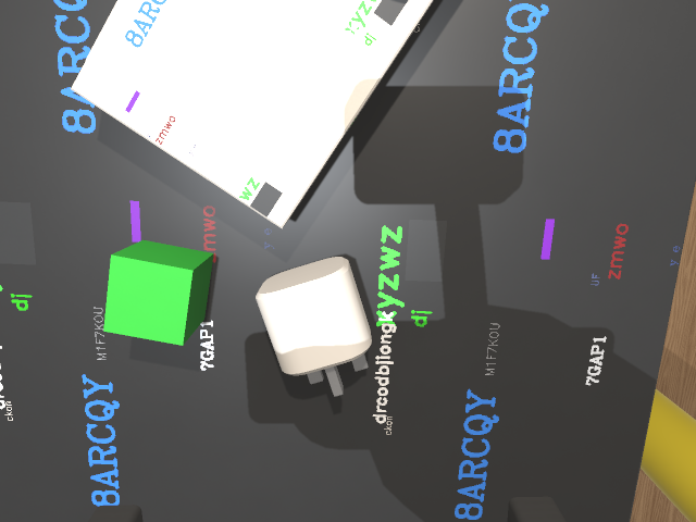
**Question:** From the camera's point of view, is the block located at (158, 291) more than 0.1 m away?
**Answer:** yep

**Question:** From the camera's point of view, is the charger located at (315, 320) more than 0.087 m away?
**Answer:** yep

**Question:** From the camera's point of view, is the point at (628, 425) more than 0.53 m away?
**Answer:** nope

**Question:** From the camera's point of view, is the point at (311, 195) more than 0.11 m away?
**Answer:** yep

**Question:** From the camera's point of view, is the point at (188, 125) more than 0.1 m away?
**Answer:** yep

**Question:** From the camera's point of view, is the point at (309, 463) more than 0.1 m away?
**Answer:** yep

